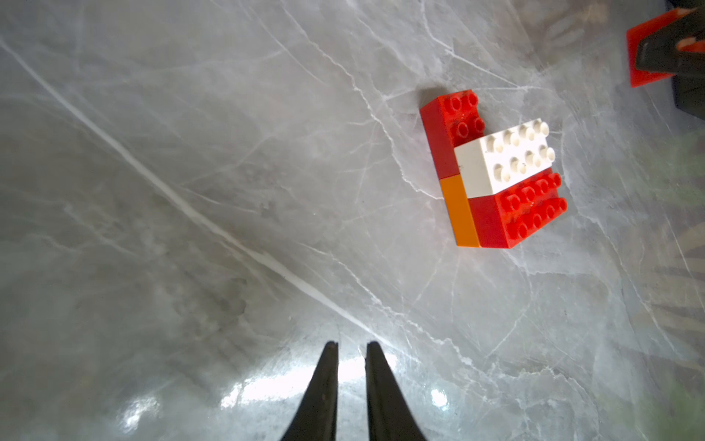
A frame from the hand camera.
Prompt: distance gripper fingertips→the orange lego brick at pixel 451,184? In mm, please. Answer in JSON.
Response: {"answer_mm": 124}

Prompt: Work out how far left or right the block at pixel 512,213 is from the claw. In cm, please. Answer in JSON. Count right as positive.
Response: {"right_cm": 9.8}

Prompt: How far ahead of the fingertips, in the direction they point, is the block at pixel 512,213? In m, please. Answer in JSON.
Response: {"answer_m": 0.073}

